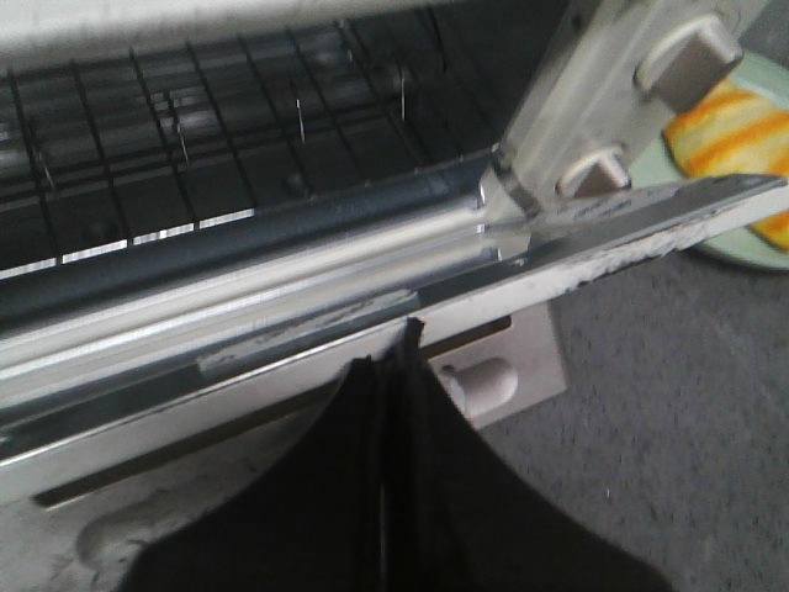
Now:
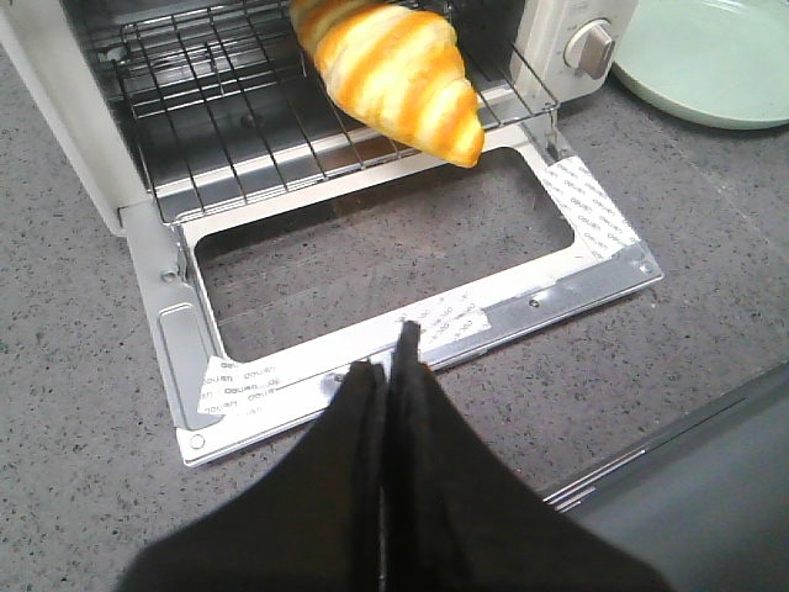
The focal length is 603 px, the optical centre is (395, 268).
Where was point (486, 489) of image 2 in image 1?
on the gripper
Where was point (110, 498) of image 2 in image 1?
out of view
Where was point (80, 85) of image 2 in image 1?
out of view
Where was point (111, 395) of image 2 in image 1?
out of view
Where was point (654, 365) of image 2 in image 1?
out of view
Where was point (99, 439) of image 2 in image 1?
out of view
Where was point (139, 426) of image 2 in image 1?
out of view
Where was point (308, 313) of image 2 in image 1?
hidden
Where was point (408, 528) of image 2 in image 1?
on the gripper
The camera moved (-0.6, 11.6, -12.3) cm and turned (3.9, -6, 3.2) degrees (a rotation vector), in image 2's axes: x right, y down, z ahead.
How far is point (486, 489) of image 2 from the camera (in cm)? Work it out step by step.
Same point in image 1: it moves with the camera, so can't triangulate
Depth by eye ≈ 7.4 cm
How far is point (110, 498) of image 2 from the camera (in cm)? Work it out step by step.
Same point in image 1: out of view, so can't triangulate
Depth by eye ≈ 31.3 cm
